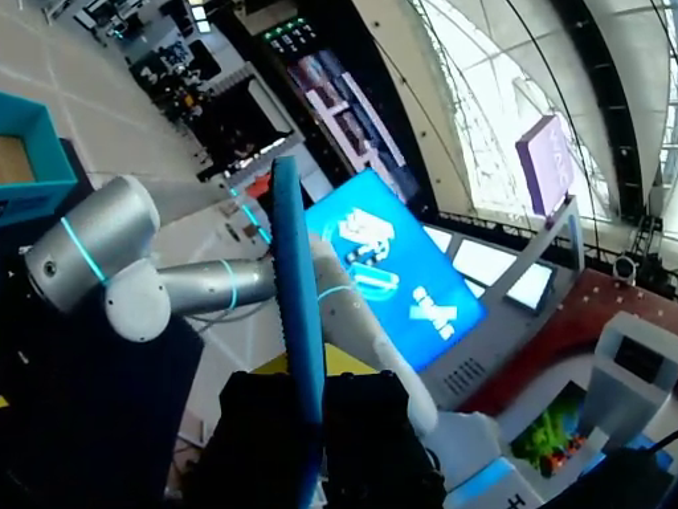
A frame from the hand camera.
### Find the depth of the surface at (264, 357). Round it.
Looks like 333 centimetres.

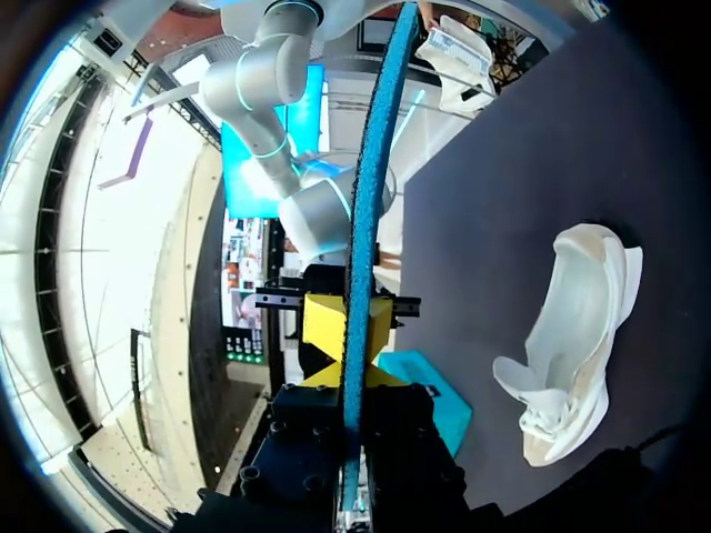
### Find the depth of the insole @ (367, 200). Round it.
Looks like 6 centimetres.

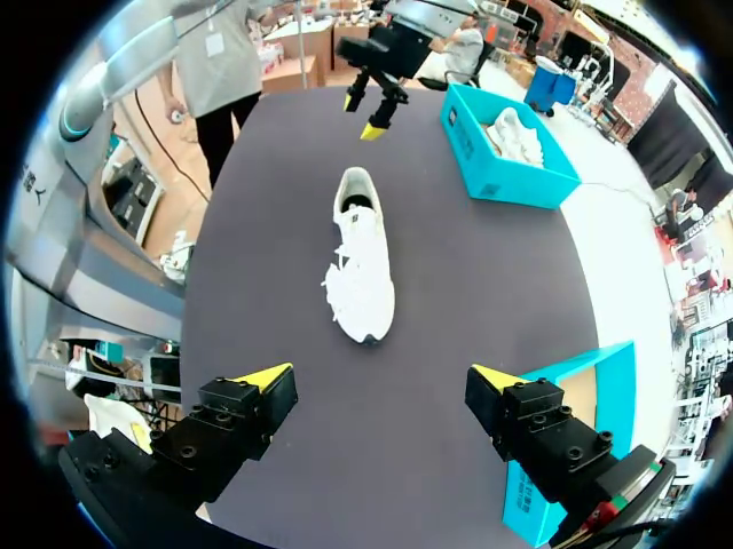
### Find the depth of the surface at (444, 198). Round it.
Looks like 52 centimetres.

